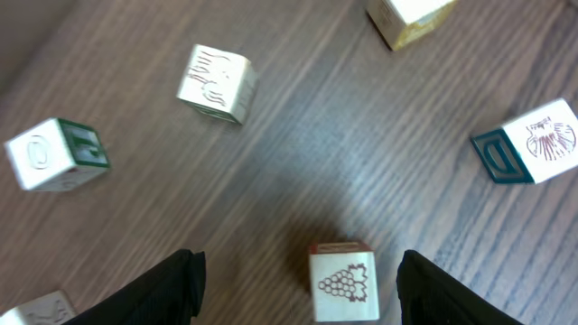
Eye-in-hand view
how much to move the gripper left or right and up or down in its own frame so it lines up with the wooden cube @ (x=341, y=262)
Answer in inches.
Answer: right 1, down 1
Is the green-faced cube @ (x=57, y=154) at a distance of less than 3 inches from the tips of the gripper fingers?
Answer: no
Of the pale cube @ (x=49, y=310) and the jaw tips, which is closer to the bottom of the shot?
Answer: the pale cube @ (x=49, y=310)
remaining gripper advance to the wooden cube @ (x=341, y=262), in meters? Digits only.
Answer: 0.03
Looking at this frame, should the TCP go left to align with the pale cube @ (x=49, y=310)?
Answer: yes
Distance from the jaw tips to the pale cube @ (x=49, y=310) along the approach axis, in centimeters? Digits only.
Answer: 4
